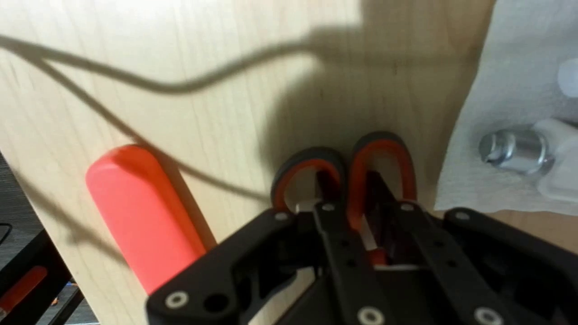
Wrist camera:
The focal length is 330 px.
**Question:** From where this photo was taken, how far away is the white cloth at pixel (478, 191)?
**Answer:** roughly 17.1 centimetres

**Question:** How far away does the orange-red stick at pixel (142, 216) sit from the point where this was shot?
**Answer:** roughly 16.5 centimetres

**Question:** Could you estimate how far pixel (157, 58) is from the camera?
**Answer:** roughly 14.7 centimetres

**Question:** Could you work out the distance between the orange-red stick at pixel (142, 216) and the white cloth at pixel (478, 191)?
**Answer:** roughly 17.1 centimetres

**Question:** Range to pixel (235, 262)?
**Answer:** roughly 9.5 centimetres

**Question:** Estimate the distance between the camera and pixel (364, 62).
**Answer:** roughly 14.6 centimetres

